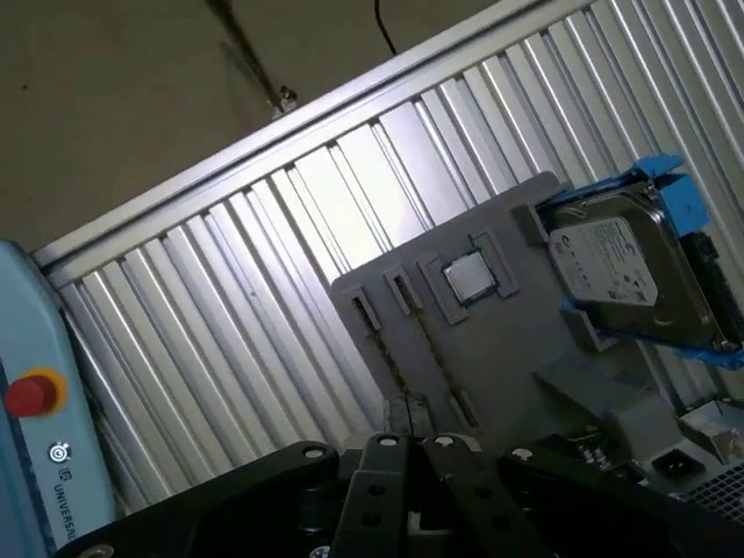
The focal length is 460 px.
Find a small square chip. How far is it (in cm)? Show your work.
Location: (472, 276)
Opposite edges: (459, 258), (480, 295)
Apparent size = √((480 − 459)² + (295 − 258)²) = 43 px
Physical size ≈ 3.4 cm
Depth = focal length × physical size ÷ apparent size = 460 × 3.4 ÷ 43 = 36.4 cm
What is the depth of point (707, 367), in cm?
39.0
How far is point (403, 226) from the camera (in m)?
0.378
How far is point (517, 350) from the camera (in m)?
0.378
